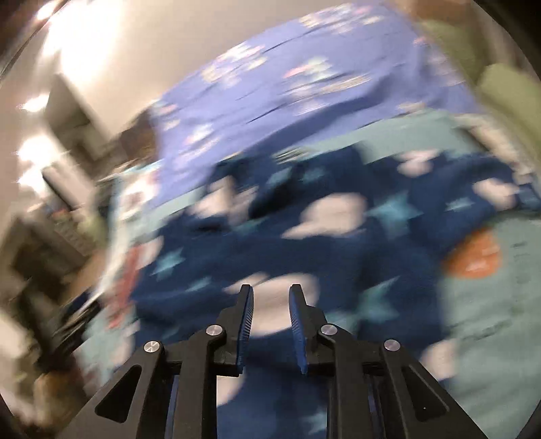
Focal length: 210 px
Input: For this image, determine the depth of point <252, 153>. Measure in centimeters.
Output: About 61.0 centimeters.
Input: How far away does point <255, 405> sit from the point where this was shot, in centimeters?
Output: About 12.8 centimeters.
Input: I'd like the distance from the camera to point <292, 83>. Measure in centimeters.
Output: About 62.8 centimeters.
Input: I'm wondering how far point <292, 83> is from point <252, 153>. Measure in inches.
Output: About 13.6 inches.
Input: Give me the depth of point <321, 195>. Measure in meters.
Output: About 0.247 meters.
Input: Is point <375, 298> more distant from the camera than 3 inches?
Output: Yes.
